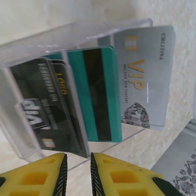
Looking through the wrist camera, the vertical separation between the gripper's forward line and the silver VIP card at x=144, y=77 is 1.3 inches up.
Looking through the wrist camera, the vertical separation between the gripper's forward line and the green card at x=96, y=93 is 0.9 inches up.
Looking through the wrist camera, the vertical separation between the gripper's forward line and the black card at x=46, y=110 is 0.5 inches up.
The lateral correction needed for the silver VIP card at x=144, y=77 is to the right.
The horizontal offset in the image from the tool tip to the green card at x=96, y=93 is 0.5 inches right.
Measured left/right from the fingertips, the black card at x=46, y=110 sits 0.9 inches left.
The axial distance from the jaws to the black card at x=46, y=110 is 1.4 inches.
The along-axis distance from the fingertips to the green card at x=96, y=93 works out to 1.7 inches.
